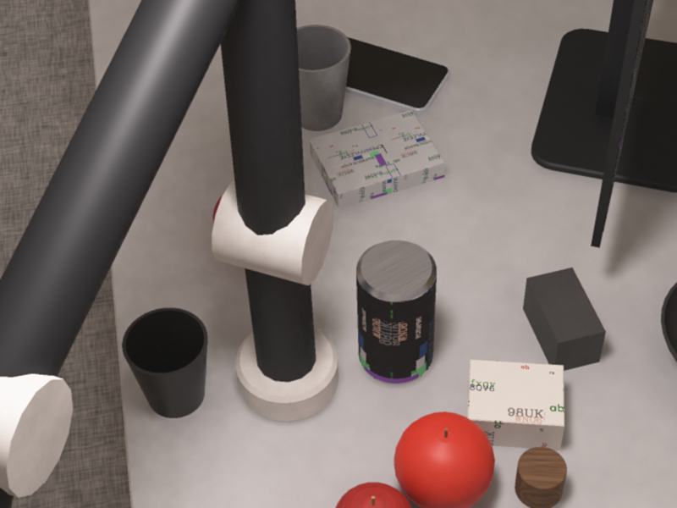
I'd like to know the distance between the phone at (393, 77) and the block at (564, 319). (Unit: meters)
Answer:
Approximately 0.386 metres
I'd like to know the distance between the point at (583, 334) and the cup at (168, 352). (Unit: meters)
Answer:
Approximately 0.357 metres
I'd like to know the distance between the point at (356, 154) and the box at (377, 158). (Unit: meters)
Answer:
Approximately 0.021 metres
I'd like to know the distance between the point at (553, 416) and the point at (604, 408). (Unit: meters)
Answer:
Approximately 0.072 metres
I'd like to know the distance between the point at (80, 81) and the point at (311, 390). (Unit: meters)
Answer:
Approximately 1.431 metres
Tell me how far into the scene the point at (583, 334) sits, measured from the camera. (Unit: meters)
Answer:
Approximately 1.099 metres
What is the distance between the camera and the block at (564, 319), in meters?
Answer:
Approximately 1.110 metres
